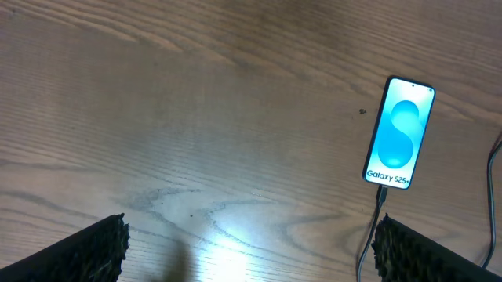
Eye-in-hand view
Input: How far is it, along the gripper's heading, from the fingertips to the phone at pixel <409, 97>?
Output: approx. 293 millimetres
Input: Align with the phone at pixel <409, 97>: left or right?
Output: right
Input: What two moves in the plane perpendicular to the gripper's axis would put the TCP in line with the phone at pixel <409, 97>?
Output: right by 230 millimetres; down by 34 millimetres
